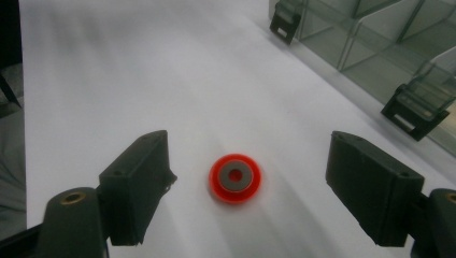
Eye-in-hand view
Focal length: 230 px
<question>Estimate the small red wheel seen at <234, 174>'s real width, not how big it looks in the image. Give it in centimetres.</question>
<answer>2.8</answer>
<question>Please report the distance between the lens and the small red wheel seen at <234, 174>. Give it in centimetres.</question>
<answer>13.0</answer>
